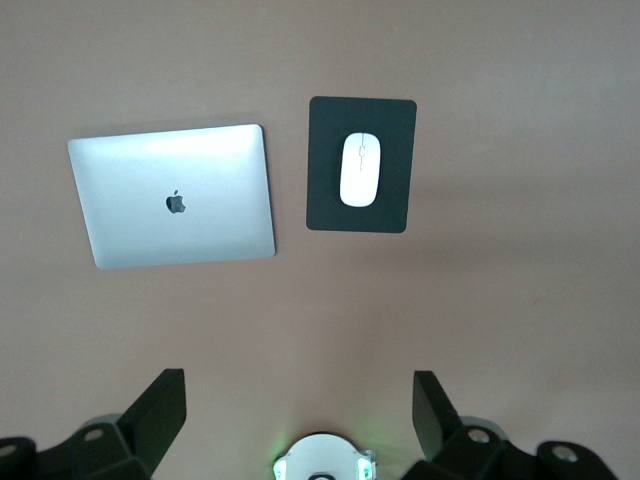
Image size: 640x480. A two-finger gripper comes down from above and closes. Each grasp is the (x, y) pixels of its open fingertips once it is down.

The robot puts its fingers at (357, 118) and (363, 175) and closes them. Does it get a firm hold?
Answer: No

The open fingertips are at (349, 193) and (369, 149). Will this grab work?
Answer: No

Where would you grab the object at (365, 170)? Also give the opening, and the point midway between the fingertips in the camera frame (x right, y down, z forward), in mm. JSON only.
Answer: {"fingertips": [[334, 169], [383, 170]], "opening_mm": 77, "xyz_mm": [57, -118, 613]}

